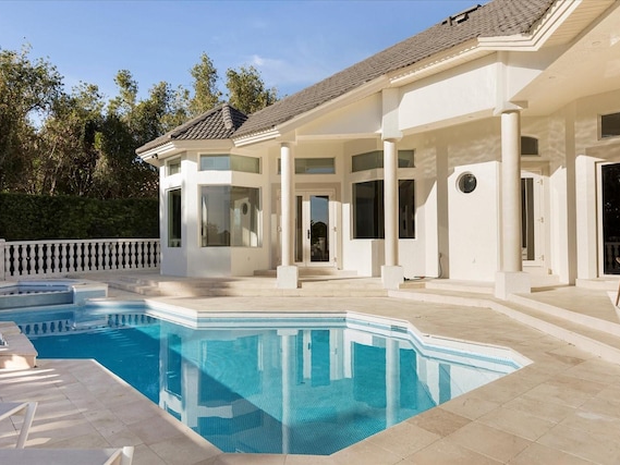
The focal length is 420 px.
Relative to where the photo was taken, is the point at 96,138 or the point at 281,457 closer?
the point at 281,457

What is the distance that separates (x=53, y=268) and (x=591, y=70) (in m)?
14.1

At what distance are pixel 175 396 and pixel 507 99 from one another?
22.9 feet

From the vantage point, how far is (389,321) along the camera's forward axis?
6.77 meters

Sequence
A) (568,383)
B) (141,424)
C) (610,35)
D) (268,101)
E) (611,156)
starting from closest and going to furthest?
(141,424) → (568,383) → (610,35) → (611,156) → (268,101)

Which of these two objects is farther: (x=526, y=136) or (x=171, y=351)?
(x=526, y=136)

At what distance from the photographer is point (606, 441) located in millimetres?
2585

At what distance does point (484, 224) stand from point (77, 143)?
56.6 ft

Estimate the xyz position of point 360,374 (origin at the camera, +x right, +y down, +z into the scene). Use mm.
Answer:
(570, 1608, 4757)

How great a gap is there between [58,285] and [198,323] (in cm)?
574

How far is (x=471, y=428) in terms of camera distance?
2.81 meters

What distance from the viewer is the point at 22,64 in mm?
16337

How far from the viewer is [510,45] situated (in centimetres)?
652

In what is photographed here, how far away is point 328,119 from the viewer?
948 cm

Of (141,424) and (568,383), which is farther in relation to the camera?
(568,383)

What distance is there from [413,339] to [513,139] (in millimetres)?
4139

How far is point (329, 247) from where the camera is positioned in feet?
39.1

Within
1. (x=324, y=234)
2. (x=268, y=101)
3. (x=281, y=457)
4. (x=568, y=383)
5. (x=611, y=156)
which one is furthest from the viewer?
(x=268, y=101)

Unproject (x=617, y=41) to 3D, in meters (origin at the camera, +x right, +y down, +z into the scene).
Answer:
(3.88, -2.41, 5.25)

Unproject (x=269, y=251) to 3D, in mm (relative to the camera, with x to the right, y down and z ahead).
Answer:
(-1172, 538, 12222)

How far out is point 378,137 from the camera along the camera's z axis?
391 inches

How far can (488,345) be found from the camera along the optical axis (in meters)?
4.91

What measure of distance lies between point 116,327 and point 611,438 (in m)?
7.32
